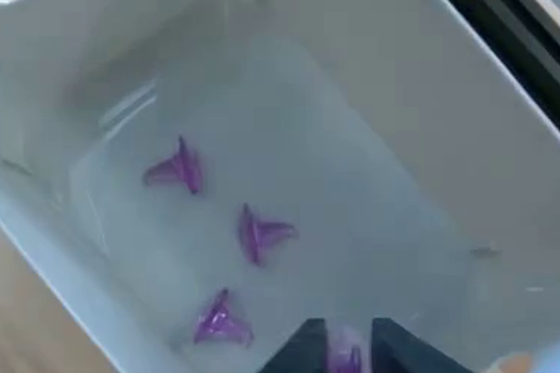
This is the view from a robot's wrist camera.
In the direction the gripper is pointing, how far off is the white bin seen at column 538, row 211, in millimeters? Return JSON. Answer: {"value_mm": 57}
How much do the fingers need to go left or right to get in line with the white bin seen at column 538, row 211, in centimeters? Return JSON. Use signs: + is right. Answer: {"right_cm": 6.5}
